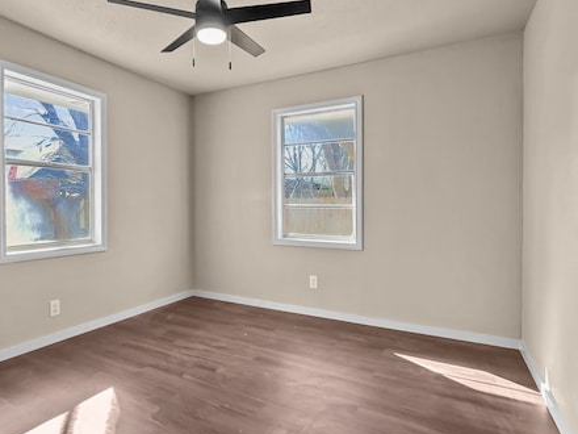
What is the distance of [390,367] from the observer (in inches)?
111

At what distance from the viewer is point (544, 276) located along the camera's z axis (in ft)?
8.30

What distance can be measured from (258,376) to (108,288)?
1.97 m

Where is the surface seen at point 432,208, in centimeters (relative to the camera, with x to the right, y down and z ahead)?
(128, -6, 368)

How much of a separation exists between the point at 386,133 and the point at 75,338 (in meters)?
3.47

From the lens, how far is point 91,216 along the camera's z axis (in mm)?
3547

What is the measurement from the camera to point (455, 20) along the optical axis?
3.23m

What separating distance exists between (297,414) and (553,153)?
2.07 m

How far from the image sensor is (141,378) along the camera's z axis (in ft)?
8.03

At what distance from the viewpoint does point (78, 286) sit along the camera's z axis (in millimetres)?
3299

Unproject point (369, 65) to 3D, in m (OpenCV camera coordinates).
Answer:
(0.75, -1.44, 3.95)

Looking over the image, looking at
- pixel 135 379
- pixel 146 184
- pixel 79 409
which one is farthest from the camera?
pixel 146 184

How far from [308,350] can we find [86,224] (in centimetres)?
241

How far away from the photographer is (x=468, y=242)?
3549 mm

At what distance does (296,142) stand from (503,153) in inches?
76.9

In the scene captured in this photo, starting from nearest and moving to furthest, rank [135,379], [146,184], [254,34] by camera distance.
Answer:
1. [135,379]
2. [254,34]
3. [146,184]

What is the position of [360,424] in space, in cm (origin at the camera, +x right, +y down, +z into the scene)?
(38, 113, 203)

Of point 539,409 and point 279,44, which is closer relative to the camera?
point 539,409

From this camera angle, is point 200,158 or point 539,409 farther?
point 200,158

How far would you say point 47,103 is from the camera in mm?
3208

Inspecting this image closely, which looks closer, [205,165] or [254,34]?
[254,34]

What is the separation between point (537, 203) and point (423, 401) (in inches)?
59.9

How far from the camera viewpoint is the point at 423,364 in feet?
9.53
